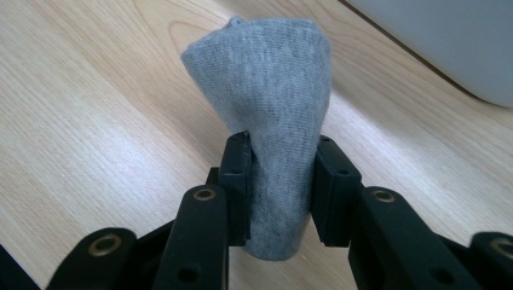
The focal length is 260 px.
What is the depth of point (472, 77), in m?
0.12
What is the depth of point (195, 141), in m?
0.13
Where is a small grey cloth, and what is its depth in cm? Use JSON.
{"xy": [257, 63], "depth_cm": 7.9}
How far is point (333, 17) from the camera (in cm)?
14.4
